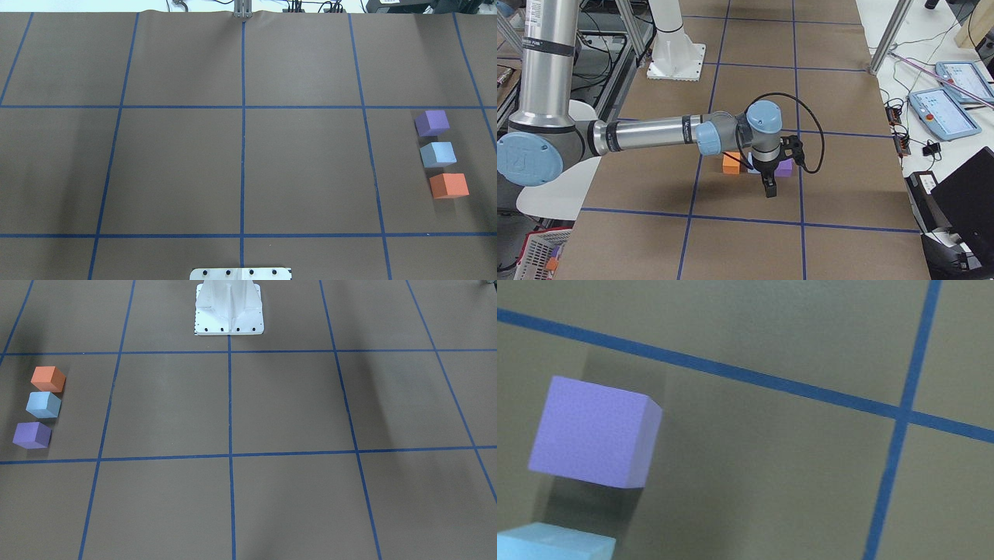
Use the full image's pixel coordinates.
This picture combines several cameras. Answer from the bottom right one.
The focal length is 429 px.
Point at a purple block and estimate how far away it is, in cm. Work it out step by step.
Position in the image: (595, 432)
Edge pixels: (539, 422), (653, 447)
Apparent span = sqrt((653 - 539)^2 + (447 - 422)^2) = 117 px
True span: about 7.6 cm
Depth = focal length * true span / apparent span = 429 * 7.6 / 117 = 27.9 cm
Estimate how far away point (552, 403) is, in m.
0.266
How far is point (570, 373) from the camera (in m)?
0.327
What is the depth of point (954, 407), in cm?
33.7
